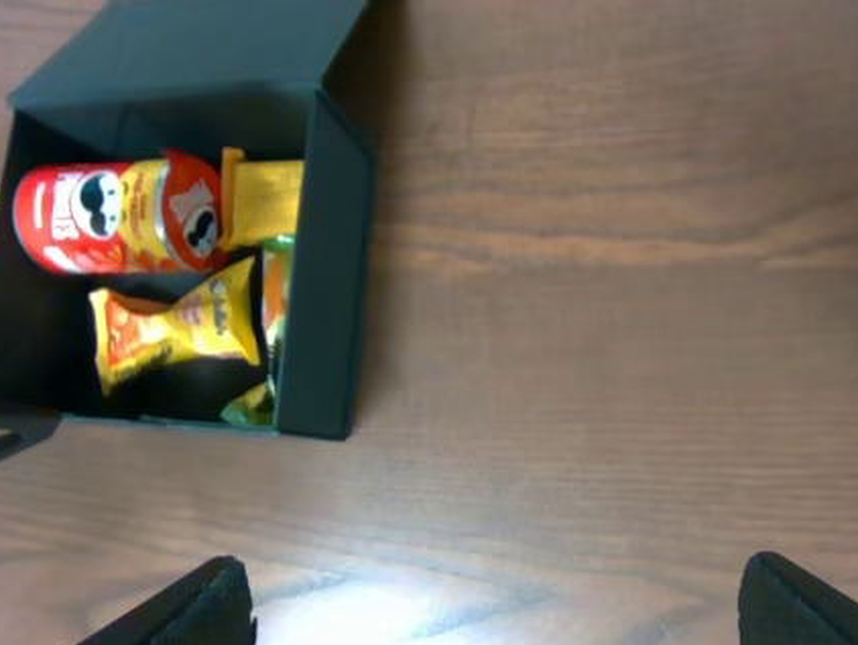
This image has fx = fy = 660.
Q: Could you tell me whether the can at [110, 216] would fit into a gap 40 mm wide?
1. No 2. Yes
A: 1
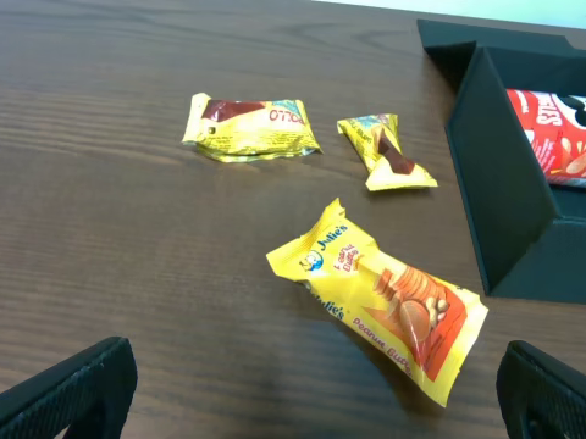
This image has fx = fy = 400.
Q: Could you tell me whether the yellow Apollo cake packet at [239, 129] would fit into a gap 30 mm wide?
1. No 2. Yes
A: 1
